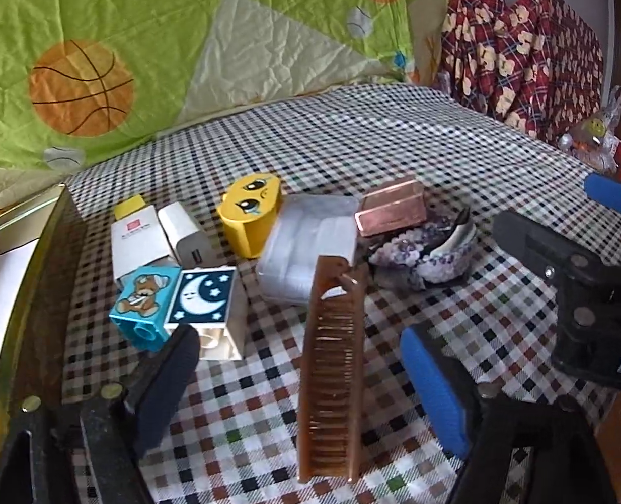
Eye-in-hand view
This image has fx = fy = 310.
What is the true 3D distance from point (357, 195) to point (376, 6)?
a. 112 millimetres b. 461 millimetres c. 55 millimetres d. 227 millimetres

b

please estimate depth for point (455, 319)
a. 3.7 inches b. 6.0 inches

b

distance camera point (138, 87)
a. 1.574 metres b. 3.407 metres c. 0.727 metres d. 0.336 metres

d

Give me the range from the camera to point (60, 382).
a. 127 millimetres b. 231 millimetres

a

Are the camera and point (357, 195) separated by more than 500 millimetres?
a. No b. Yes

a

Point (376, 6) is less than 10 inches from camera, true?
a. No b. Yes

a

